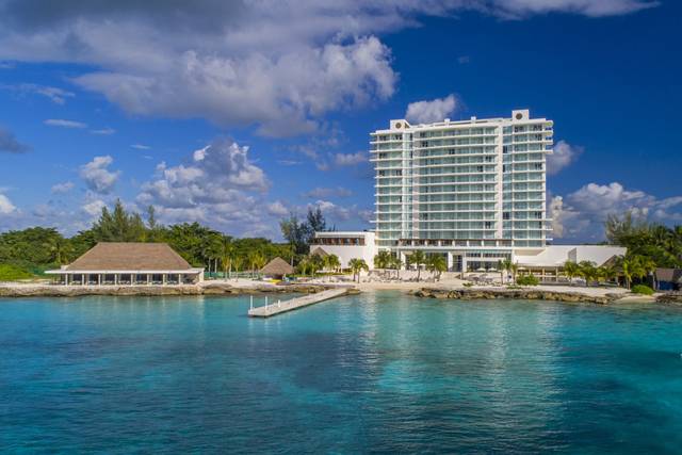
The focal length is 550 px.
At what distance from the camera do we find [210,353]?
109ft

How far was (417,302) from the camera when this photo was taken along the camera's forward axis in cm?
6322

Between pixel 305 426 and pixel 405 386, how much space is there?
702 centimetres

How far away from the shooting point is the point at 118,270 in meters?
70.6

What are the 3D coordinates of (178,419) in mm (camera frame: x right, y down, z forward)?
(-6315, 7454, 21250)

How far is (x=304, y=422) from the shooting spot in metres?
21.0

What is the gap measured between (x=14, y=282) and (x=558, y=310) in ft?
230

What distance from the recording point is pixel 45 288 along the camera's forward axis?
220 feet

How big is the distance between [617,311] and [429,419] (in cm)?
4100

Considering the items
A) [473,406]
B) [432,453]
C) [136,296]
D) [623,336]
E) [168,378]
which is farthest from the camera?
[136,296]

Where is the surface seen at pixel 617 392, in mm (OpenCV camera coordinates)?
(12849, 7675, 25406)

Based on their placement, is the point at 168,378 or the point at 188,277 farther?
the point at 188,277

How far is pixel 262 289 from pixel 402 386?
48523 millimetres

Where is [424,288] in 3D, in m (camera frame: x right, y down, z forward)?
(11.12, 8.07, 72.69)

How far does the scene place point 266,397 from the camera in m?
24.0

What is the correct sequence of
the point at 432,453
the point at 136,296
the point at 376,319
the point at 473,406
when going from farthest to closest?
the point at 136,296
the point at 376,319
the point at 473,406
the point at 432,453

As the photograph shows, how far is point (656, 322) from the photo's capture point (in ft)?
155

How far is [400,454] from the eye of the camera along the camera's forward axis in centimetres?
1802

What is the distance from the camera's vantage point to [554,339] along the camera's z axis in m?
38.7

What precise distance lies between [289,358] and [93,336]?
53.1 ft

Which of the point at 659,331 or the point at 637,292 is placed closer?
the point at 659,331

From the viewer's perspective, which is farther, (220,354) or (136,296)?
(136,296)

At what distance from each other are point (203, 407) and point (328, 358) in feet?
34.2
